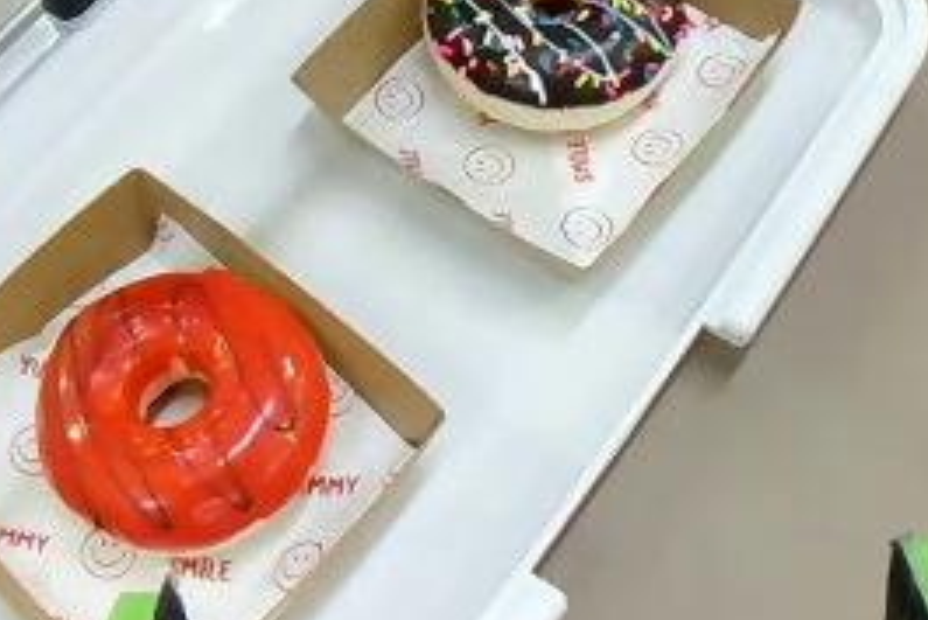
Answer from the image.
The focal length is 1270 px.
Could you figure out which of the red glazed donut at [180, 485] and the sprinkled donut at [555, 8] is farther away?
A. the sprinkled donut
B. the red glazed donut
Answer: A
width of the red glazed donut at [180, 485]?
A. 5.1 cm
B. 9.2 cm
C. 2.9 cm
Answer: B
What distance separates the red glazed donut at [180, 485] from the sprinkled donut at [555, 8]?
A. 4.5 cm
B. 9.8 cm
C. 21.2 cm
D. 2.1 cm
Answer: C
